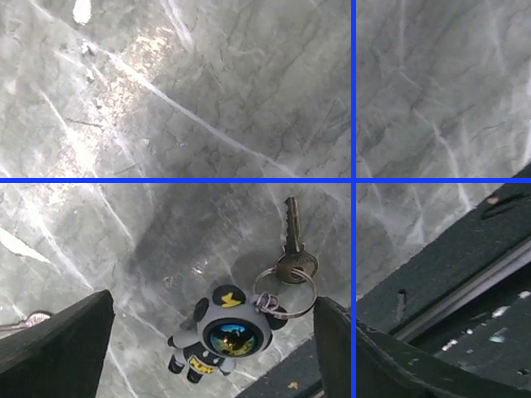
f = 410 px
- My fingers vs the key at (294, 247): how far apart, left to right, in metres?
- 0.029 metres right
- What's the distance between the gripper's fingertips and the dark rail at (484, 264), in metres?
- around 0.109 metres
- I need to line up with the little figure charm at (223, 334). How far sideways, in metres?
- 0.004 metres right
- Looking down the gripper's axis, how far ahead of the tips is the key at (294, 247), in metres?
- around 0.017 metres
